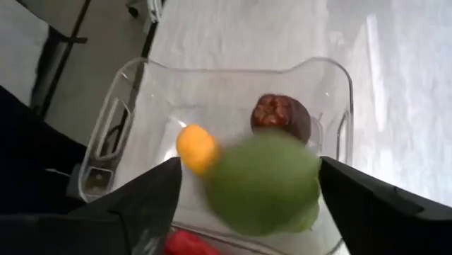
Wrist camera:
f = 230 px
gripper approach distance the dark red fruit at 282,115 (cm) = 14.0
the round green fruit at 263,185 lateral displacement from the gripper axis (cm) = 0.6 right
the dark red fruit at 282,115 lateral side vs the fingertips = right
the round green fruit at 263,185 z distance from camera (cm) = 10.8
